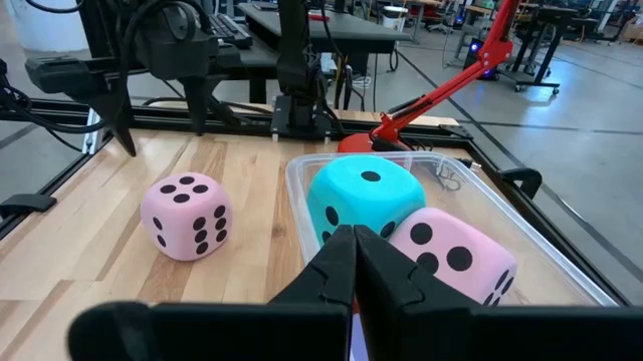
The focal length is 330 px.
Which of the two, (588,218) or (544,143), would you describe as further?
(544,143)

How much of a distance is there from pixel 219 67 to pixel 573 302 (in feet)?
1.223

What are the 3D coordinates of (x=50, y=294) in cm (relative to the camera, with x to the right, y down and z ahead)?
(-28.2, 11.8, 33.7)

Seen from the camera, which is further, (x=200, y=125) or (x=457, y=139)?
(x=457, y=139)

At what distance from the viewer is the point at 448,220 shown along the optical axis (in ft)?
0.796

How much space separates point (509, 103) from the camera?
3.721m

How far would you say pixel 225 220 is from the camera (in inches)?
15.65

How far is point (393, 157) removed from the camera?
0.343m

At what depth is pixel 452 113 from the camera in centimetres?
327.2

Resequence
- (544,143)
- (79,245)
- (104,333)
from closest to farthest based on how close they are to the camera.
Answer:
(104,333), (79,245), (544,143)

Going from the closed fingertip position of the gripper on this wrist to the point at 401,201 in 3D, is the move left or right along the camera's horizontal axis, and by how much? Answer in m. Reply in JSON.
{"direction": "right", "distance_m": 0.053}

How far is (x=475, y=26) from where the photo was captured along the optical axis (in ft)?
15.894

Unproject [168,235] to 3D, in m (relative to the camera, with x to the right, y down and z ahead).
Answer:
(-0.171, 0.060, 0.362)

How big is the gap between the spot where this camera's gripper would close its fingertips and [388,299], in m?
0.044

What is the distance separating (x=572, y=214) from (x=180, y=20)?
97.25 inches

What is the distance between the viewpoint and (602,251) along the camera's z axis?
178.6cm

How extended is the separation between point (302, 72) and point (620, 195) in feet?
9.010

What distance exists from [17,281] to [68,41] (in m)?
3.999

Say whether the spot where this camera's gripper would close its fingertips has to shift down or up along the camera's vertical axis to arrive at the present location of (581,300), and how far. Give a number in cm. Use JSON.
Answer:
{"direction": "down", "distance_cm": 6.2}

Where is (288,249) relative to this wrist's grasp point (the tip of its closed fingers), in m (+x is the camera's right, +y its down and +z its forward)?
(-0.053, 0.069, 0.315)

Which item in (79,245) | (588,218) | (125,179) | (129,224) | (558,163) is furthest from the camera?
(558,163)

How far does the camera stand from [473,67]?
0.539m

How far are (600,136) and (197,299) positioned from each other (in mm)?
4002

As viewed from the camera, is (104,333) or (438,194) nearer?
(104,333)

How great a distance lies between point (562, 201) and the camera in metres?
2.151

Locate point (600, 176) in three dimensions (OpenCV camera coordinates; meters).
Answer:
(2.124, -0.034, 2.477)
